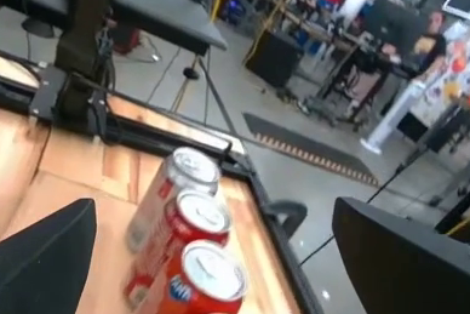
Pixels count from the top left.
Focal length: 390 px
The up/down move of the end effector in its own frame that lines it up with the red can at column 194, row 220 is 12.2 centimetres down.
Along the gripper's pointing direction, the red can at column 194, row 220 lies ahead of the fingertips by 19.4 centimetres.
The lateral shift required before the jaws line up with the red can at column 194, row 220 is 0.1 centimetres to the left.
